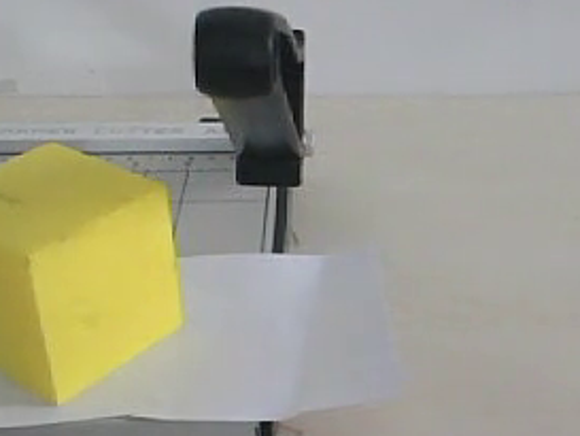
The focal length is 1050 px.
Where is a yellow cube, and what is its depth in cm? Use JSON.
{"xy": [52, 252], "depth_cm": 33.7}
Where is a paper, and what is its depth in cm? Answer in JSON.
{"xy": [283, 337], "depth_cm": 39.7}
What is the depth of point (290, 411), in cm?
36.3
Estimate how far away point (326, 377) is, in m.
0.379
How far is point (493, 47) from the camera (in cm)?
65.8
